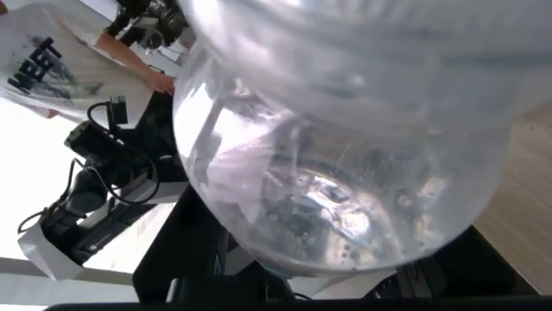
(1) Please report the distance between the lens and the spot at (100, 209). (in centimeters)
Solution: 53.7
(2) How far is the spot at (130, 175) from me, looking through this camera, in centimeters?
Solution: 51.8
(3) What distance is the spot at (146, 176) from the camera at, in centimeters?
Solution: 52.5
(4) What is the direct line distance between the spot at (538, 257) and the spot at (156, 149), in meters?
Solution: 0.557
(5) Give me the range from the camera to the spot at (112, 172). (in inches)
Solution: 19.8
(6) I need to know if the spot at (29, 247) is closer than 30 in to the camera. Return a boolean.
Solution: True
